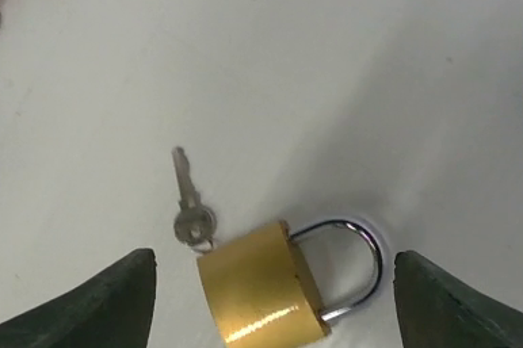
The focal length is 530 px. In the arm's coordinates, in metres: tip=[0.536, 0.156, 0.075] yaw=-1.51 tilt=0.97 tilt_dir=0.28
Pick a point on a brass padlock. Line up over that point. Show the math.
Brass padlock: at (267, 309)
Going straight down, the gripper lands at: (326, 254)
Gap right in the picture ≈ -0.019 m
Gap up in the picture ≈ -0.021 m
Picture right, in the arm's axes = (cos(yaw), sin(yaw)) = (cos(-1.51), sin(-1.51)) = (0.061, -0.998)
Picture up, in the arm's axes = (-sin(yaw), cos(yaw)) = (0.998, 0.061)
Move = gap right × picture right + gap up × picture up = -0.019 × (0.061, -0.998) + (-0.021) × (0.998, 0.061) = (-0.022, 0.018) m
Goal = tip + move = (0.536, 0.156) + (-0.022, 0.018) = (0.514, 0.174) m
Distance to move = √((-0.022)² + 0.018²) = 0.028 m
Already lined up (within 0.02 m)? 0.028 ≥ 0.02, so no
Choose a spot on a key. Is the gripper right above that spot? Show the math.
Key: at (195, 224)
Going straight down, the gripper lands at: (326, 254)
Gap right in the picture ≈ -0.057 m
Gap up in the picture ≈ 0.013 m
Picture right, in the arm's axes = (cos(yaw), sin(yaw)) = (cos(-1.51), sin(-1.51)) = (0.061, -0.998)
Picture up, in the arm's axes = (-sin(yaw), cos(yaw)) = (0.998, 0.061)
Move = gap right × picture right + gap up × picture up = -0.057 × (0.061, -0.998) + 0.013 × (0.998, 0.061) = (0.009, 0.058) m
Goal = tip + move = (0.536, 0.156) + (0.009, 0.058) = (0.545, 0.214) m
Distance to move = √(0.009² + 0.058²) = 0.059 m
Lined up (within 0.02 m)? 0.059 ≥ 0.02, so no
